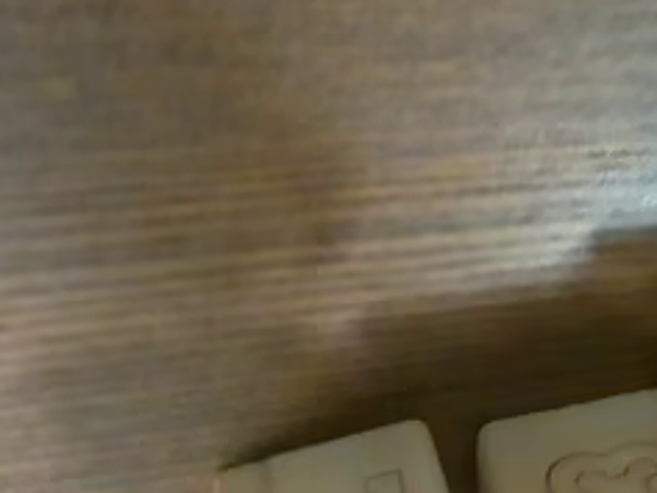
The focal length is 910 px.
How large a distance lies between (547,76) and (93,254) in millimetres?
55

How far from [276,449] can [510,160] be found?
5.1cm

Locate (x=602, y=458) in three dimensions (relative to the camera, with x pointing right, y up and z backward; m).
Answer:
(0.037, -0.029, -0.117)

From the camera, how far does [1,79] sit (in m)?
0.096

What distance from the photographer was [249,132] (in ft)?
0.332

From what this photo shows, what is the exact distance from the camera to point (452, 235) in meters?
0.110

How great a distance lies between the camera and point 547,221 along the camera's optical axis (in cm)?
11.1

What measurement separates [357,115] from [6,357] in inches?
1.96

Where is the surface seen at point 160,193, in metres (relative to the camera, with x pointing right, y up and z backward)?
(-0.018, 0.006, -0.104)

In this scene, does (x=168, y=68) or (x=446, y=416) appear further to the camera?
(x=446, y=416)

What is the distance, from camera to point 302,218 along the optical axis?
0.107 m

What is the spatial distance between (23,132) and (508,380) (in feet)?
0.221

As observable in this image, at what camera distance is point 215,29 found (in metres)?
0.095

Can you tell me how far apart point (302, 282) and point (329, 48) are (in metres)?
0.029

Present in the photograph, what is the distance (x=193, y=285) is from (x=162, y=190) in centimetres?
1.3

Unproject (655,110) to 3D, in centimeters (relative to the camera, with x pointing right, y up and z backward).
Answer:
(3.9, 1.6, -10.4)

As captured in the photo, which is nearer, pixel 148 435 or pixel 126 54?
pixel 126 54

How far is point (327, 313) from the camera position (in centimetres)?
11.4

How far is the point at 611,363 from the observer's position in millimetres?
124

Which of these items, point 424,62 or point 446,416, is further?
point 446,416

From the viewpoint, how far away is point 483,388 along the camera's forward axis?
0.405ft
